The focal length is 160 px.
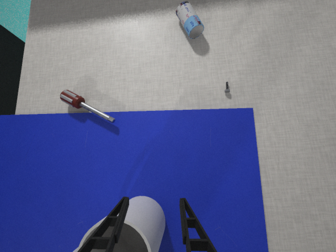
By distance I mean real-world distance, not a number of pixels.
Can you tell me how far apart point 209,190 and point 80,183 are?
228mm

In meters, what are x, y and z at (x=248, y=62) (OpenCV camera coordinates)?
(0.153, -0.121, 0.314)

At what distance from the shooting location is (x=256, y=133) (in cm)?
28.7

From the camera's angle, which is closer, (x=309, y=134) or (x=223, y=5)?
(x=309, y=134)

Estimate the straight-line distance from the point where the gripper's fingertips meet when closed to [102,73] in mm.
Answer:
292

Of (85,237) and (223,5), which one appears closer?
(85,237)

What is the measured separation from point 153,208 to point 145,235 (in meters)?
0.07

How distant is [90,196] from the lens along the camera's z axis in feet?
0.95

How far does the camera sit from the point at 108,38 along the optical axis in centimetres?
35.8

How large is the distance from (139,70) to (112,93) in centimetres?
7.2

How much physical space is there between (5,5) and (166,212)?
7.428ft

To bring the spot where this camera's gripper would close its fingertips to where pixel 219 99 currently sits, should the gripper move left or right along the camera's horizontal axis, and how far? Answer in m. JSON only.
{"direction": "right", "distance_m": 0.107}

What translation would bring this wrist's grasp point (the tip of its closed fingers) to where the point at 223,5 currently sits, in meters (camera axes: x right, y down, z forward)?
(0.127, -0.318, 0.201)

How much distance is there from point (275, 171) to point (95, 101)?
352 millimetres

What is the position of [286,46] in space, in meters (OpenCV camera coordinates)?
(0.225, -0.153, 0.314)

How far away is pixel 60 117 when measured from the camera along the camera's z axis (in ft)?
1.08

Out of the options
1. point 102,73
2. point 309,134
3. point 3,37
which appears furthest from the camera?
point 3,37

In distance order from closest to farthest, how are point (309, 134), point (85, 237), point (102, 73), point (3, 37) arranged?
point (85, 237) → point (309, 134) → point (102, 73) → point (3, 37)

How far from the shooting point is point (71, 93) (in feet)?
1.02

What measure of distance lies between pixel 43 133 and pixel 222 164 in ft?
1.13

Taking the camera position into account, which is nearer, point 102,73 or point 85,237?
point 85,237

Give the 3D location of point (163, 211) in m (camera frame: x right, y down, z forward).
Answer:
(-0.007, 0.142, 0.274)

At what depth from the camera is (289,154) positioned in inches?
10.81

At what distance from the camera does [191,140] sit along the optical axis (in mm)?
293

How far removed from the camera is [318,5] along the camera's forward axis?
1.062 ft

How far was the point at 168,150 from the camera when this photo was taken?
0.29 m

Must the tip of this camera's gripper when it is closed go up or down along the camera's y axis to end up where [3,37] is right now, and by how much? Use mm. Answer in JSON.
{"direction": "up", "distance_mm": 382}
